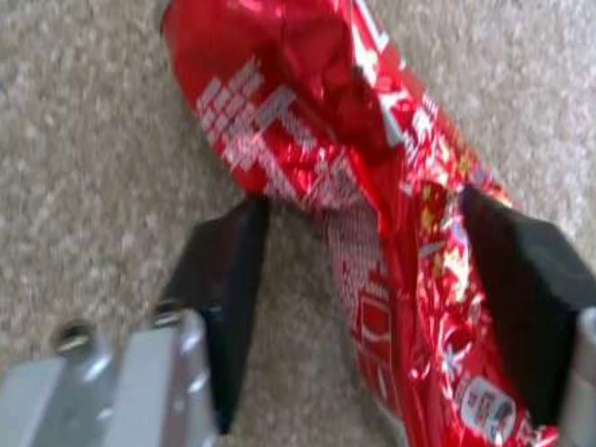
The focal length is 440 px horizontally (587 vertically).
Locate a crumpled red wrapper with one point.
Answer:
[304,80]

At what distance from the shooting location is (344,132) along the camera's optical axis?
114 mm

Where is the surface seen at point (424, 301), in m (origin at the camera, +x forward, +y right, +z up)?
(0.114, 0.034, -0.016)

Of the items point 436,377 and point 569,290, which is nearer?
point 569,290

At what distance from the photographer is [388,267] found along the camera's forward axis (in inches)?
4.62

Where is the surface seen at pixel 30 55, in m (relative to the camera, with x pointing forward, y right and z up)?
(0.107, -0.062, 0.030)

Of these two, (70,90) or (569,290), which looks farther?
(70,90)

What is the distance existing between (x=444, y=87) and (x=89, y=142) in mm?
121

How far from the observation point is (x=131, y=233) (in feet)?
0.37

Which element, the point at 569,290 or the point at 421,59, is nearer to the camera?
the point at 569,290

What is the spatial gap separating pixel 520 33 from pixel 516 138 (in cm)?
3.5

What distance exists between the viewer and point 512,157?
17.4 centimetres

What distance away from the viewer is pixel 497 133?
6.76 inches

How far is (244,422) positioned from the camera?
0.413 ft

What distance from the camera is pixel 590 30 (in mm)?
202

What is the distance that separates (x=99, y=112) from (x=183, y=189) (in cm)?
2.4

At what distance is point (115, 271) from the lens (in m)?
0.11

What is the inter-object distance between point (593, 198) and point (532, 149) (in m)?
0.04
